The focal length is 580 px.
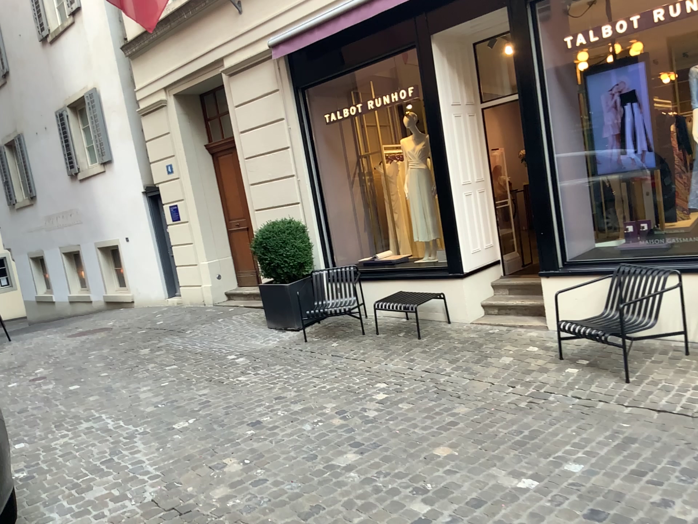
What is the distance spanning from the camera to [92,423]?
4.79 meters

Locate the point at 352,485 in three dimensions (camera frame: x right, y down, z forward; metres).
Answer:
(0.05, 1.25, 3.23)

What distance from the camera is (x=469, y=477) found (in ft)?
10.5

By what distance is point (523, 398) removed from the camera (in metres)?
4.34

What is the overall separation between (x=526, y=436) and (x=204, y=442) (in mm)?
2199

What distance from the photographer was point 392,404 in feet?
14.8

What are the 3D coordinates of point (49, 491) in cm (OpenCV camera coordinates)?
(-179, 139, 352)

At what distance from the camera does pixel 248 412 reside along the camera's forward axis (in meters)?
4.66

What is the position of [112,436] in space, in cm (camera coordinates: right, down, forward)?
(-176, 133, 440)

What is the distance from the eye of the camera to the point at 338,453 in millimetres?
3693

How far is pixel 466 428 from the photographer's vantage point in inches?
153

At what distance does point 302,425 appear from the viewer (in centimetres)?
423

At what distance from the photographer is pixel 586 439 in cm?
356

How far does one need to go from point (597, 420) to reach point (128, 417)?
3641 millimetres
